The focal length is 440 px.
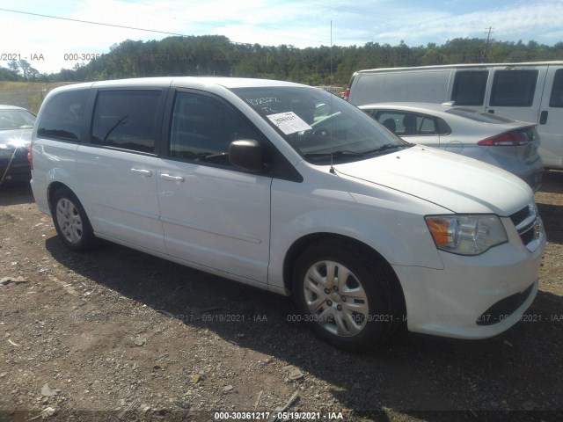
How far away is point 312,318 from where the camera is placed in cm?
300

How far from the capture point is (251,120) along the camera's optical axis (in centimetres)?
311

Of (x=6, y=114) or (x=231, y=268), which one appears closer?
(x=231, y=268)

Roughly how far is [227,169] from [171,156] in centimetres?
61

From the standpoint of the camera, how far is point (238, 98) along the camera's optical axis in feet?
10.6

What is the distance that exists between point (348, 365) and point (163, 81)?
269cm

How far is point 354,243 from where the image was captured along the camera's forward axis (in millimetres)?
2691

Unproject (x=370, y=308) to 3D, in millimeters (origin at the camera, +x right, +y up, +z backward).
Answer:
(536, -583, -2664)

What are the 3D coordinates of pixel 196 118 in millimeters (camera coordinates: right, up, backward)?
(-658, 719, -3439)

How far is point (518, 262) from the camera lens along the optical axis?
2.52 metres

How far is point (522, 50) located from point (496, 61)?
3134 mm

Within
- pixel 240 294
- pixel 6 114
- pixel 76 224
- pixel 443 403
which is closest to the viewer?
pixel 443 403

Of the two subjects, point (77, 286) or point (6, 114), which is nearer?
point (77, 286)

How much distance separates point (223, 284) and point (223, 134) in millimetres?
1410

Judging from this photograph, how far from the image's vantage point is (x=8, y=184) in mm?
8320

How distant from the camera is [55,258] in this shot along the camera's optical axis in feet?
15.5

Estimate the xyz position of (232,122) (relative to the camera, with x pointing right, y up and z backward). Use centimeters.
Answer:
(-35, 64, -322)

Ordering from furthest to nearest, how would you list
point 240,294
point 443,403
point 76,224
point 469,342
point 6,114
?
1. point 6,114
2. point 76,224
3. point 240,294
4. point 469,342
5. point 443,403

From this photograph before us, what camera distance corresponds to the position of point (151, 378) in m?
2.73

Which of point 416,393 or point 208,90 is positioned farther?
point 208,90

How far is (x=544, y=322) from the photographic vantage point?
318cm

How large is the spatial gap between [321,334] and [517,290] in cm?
123

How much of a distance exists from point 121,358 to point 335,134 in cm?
218
